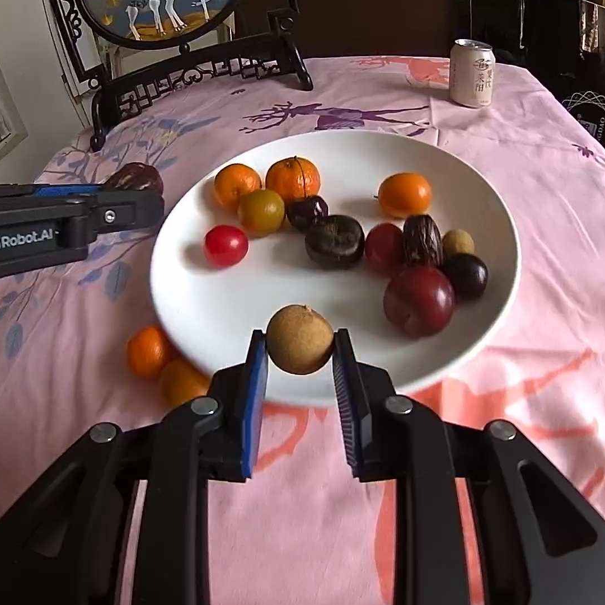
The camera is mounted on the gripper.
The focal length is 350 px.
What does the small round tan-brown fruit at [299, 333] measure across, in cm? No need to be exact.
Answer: 2 centimetres.
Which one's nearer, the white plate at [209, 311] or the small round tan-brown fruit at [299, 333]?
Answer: The small round tan-brown fruit.
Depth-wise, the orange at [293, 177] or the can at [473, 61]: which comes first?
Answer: The orange.
